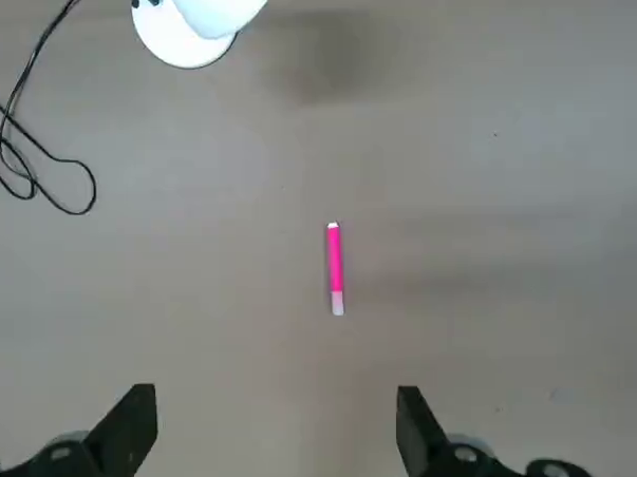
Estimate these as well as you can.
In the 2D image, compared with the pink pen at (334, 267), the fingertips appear lower.
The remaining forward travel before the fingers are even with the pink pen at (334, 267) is 43 centimetres.
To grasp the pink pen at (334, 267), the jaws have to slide right.
